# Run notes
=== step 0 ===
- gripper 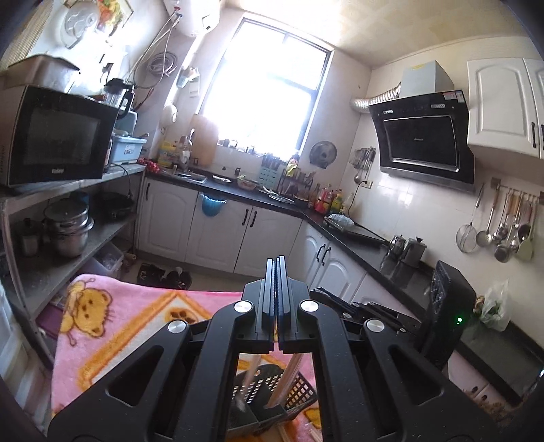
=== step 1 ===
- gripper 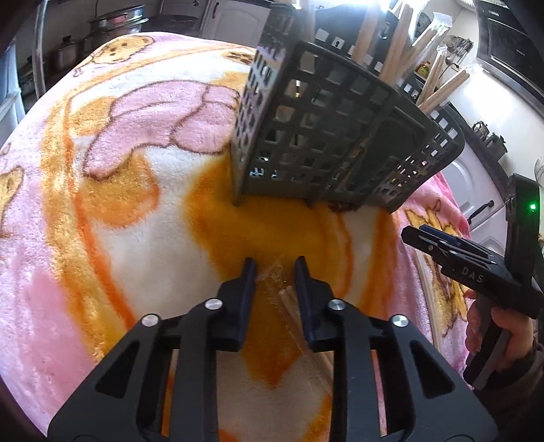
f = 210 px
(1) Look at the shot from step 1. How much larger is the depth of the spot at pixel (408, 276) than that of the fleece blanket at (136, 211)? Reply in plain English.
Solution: 0.05 m behind.
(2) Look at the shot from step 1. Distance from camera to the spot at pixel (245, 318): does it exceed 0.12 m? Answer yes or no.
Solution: no
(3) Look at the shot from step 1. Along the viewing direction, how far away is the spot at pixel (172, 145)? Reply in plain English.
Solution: About 0.14 m from the camera.
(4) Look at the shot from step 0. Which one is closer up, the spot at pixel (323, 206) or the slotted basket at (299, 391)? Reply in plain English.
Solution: The slotted basket at (299, 391) is closer to the camera.
